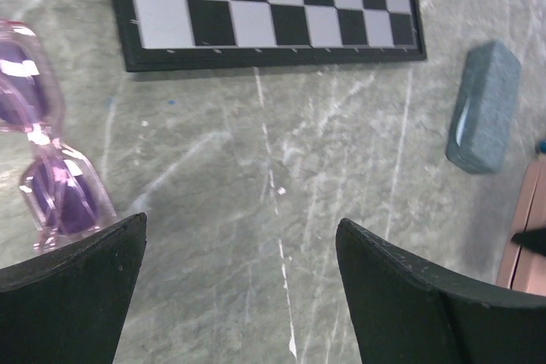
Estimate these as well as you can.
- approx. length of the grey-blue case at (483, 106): 0.167 m
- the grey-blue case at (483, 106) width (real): 0.075 m
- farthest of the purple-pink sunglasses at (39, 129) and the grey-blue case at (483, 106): the grey-blue case
